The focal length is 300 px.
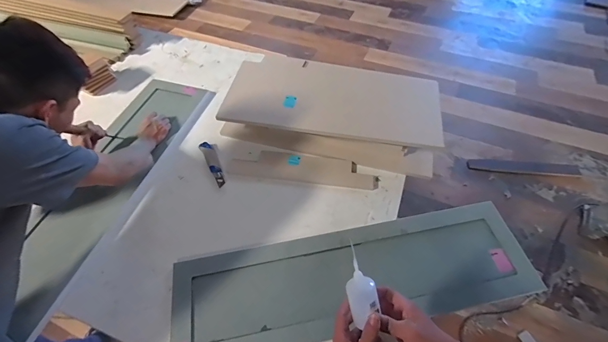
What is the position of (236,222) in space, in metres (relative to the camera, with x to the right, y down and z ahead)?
(-0.211, 0.161, 0.947)

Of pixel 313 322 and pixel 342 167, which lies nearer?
pixel 313 322

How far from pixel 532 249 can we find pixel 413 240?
1240 mm

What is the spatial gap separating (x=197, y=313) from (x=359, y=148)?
703 millimetres

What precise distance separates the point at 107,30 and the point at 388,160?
1.364 meters

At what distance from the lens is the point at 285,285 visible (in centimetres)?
79.7

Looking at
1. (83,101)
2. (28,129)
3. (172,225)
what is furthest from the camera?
(83,101)

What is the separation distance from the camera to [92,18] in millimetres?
1386

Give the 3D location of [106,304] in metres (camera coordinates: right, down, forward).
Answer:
(-0.532, 0.358, 0.811)

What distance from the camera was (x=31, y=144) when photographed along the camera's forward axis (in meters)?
0.563

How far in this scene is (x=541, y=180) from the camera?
196.4cm

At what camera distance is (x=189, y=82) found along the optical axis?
1329 mm

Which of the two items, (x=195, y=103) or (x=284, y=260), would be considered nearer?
(x=284, y=260)

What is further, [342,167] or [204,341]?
[342,167]

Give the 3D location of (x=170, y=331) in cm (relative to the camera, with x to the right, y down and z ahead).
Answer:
(-33.1, 39.9, 75.1)

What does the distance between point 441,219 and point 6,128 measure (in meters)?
1.030

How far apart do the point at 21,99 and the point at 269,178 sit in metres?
0.638

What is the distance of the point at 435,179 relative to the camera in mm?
1957

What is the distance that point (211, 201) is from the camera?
979 mm

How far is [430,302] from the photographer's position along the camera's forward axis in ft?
2.610

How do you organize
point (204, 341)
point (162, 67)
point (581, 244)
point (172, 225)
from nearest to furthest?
point (204, 341) → point (172, 225) → point (162, 67) → point (581, 244)

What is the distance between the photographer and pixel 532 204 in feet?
6.057

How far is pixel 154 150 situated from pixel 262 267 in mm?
590
